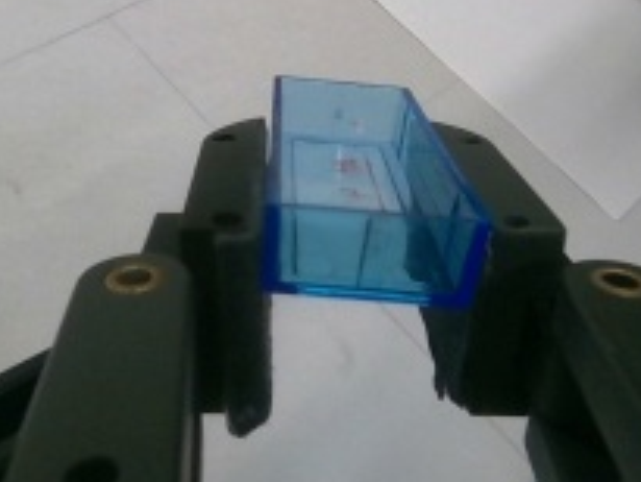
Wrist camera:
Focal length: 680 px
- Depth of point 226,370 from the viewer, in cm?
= 8.8
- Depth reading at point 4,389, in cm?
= 7.2
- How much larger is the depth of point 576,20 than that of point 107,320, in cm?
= 21.5
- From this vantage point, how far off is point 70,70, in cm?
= 21.7
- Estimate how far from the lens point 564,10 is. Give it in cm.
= 28.6
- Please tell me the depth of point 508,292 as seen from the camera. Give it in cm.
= 8.7
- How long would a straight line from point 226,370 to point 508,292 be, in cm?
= 3.8
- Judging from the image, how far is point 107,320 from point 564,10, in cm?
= 27.0
